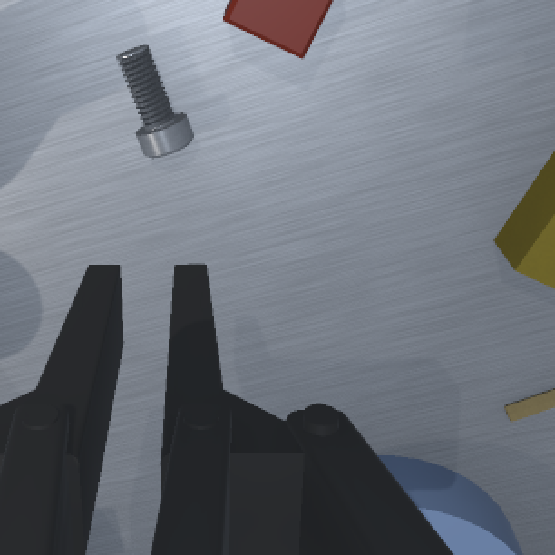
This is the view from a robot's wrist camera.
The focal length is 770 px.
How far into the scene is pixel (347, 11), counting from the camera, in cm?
About 20.9 centimeters
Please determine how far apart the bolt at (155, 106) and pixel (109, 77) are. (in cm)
About 1.9 centimeters
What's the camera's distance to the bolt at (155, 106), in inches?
About 8.1 inches
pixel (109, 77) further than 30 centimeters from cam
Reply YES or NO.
NO
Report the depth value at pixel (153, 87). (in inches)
About 8.1 inches
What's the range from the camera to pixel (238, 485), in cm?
About 9.9 centimeters
